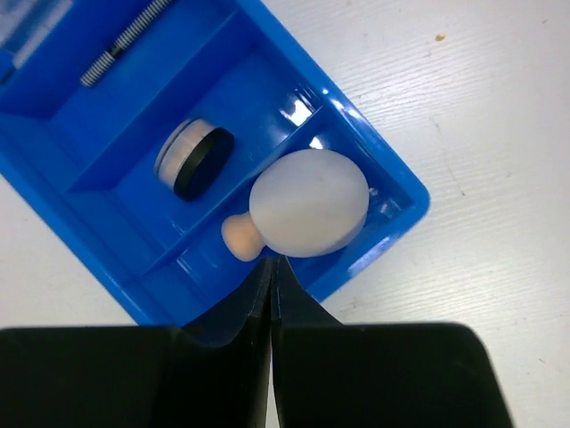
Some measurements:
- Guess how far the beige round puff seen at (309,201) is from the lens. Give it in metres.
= 0.233
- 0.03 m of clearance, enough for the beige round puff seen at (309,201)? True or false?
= False.
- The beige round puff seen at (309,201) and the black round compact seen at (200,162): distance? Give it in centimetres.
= 7.8
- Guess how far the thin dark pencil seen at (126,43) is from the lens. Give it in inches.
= 11.1
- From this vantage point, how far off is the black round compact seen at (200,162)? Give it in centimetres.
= 23.8
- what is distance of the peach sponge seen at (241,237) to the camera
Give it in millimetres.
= 266
